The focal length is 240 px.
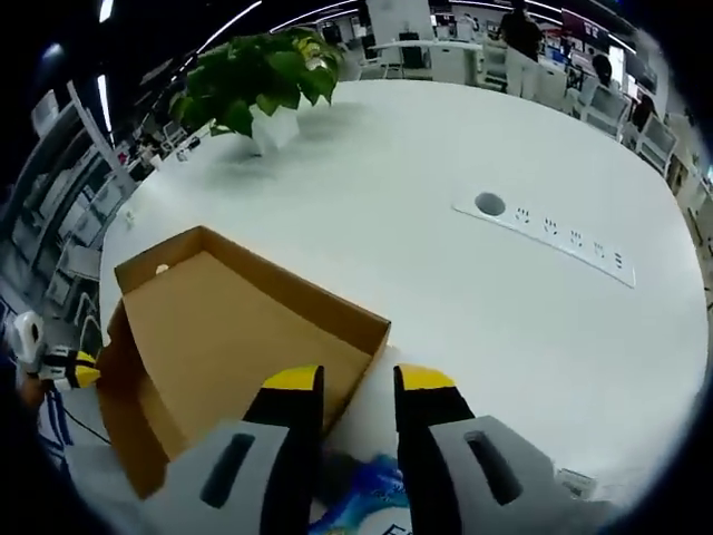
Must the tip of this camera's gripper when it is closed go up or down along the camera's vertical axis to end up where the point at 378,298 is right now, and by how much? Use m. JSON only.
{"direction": "up", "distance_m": 0.022}

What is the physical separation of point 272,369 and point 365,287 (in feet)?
0.385

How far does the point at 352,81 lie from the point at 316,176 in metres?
0.671

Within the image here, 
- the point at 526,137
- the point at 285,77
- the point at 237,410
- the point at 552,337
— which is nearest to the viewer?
the point at 237,410

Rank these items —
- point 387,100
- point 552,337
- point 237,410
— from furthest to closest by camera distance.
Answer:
point 387,100
point 552,337
point 237,410

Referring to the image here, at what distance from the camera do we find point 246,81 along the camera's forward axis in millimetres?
284

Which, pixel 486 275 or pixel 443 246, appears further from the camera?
pixel 443 246

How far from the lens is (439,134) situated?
36.3cm

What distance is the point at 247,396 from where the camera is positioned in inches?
5.38

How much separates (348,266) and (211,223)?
290 mm

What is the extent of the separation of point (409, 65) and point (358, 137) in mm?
4471

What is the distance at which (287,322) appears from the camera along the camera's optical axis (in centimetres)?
20.5

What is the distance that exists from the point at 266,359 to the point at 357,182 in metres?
0.259

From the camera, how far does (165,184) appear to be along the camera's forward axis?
0.629m

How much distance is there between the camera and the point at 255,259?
22.3 centimetres

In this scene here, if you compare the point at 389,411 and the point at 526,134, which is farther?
the point at 526,134

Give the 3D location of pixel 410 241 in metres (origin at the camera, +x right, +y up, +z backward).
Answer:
(0.057, 0.024, -0.248)

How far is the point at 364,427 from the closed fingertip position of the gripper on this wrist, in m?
0.084

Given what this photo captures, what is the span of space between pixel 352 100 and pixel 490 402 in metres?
0.723

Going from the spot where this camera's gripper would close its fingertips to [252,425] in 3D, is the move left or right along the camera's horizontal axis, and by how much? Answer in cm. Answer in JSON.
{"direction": "left", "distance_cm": 4.4}

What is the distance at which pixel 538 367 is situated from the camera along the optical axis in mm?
146

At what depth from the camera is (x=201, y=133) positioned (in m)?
0.951

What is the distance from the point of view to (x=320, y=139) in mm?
434

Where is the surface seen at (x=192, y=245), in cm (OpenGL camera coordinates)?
(-23.6, 2.5, -27.4)

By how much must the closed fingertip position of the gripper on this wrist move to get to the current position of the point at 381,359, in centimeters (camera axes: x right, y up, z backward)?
(0.9, -2.6, -6.0)

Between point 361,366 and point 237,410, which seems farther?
point 361,366

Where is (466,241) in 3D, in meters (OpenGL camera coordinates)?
(0.116, 0.024, -0.233)
